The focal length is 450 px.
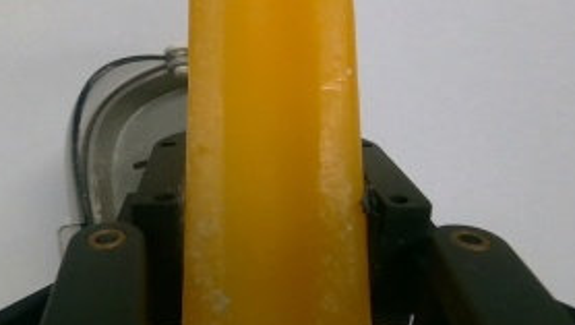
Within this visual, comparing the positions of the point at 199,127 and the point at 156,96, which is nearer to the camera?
the point at 199,127

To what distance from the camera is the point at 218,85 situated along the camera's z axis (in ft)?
0.277

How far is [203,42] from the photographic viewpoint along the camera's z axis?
86 mm

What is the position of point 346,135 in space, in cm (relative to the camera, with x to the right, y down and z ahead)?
(1.1, -0.5, 8.6)

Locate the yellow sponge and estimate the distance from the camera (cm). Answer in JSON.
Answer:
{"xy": [271, 139], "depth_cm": 8.4}

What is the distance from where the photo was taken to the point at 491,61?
24.2 centimetres

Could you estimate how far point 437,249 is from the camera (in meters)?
0.077

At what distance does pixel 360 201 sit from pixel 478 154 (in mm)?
161

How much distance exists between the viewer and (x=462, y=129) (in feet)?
0.741

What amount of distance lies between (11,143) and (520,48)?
0.248 m

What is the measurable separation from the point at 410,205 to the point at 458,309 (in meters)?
0.020

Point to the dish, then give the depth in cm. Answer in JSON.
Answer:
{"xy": [120, 139], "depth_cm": 15.2}

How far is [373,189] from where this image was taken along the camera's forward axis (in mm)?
87

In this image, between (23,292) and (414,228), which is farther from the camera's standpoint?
(23,292)

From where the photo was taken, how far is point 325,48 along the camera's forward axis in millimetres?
89

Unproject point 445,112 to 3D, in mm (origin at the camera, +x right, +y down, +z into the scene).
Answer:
(74, -23, 226)

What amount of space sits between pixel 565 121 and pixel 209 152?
0.740 feet

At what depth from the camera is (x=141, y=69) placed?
0.473ft

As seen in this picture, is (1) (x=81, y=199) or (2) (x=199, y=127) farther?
(1) (x=81, y=199)
